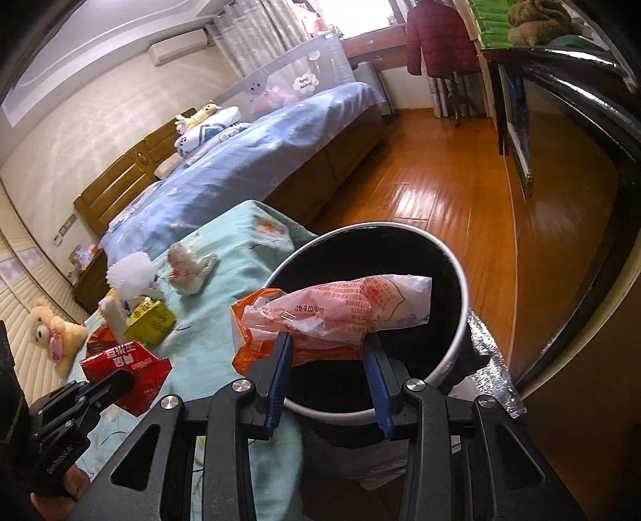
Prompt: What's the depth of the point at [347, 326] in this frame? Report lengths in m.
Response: 0.112

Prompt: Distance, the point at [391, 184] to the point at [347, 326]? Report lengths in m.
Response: 1.213

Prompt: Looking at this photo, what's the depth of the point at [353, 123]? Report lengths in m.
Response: 1.208

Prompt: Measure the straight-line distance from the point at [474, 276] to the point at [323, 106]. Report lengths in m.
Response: 1.016

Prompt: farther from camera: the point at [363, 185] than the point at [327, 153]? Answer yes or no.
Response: yes

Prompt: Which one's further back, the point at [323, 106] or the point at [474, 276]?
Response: point at [323, 106]

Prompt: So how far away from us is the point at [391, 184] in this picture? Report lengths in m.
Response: 1.173

